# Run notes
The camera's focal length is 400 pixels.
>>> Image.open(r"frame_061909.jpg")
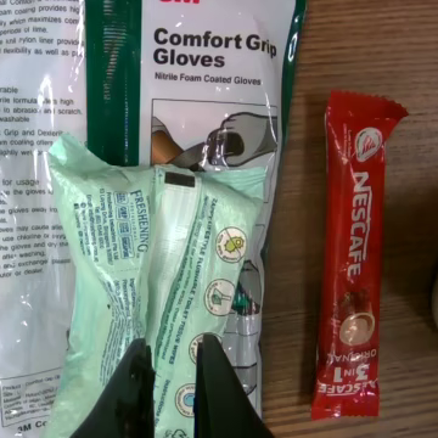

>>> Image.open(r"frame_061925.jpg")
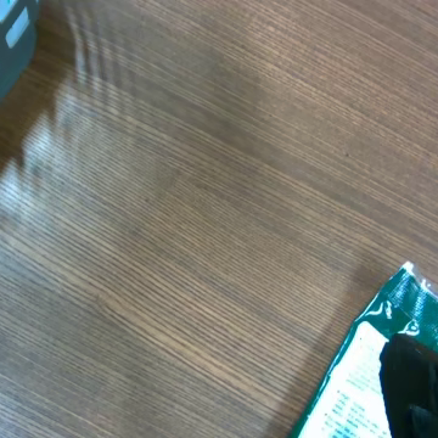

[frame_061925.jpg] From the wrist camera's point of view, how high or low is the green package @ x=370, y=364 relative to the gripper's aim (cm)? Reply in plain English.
In the tool frame, the up-or-down offset from the tool line to the green package @ x=370, y=364 is 11.2 centimetres down.

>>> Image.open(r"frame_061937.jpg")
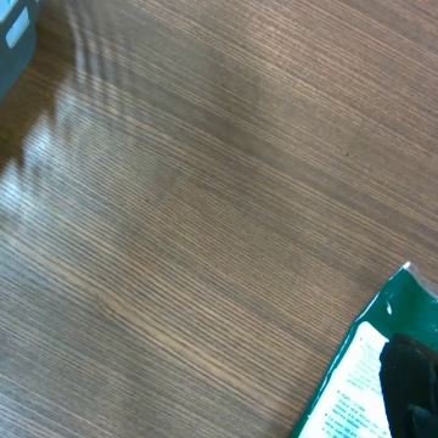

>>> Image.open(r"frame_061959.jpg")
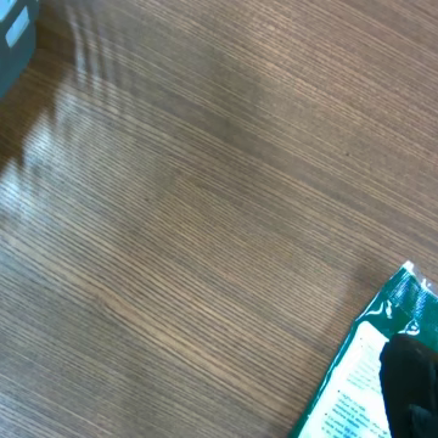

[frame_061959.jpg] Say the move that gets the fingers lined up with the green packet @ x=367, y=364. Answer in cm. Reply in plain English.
The end effector points straight at the green packet @ x=367, y=364 after shifting 11.7 centimetres to the right and 11.2 centimetres down.

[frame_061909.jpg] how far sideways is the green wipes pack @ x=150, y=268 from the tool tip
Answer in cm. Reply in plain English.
The TCP must translate sideways to align with the green wipes pack @ x=150, y=268, by 0.8 centimetres to the left.

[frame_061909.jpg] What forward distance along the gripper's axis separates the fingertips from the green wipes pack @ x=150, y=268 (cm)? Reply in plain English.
The approach depth from the fingertips to the green wipes pack @ x=150, y=268 is about 4.0 centimetres.

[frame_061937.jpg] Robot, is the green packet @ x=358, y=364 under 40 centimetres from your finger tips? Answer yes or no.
Yes.

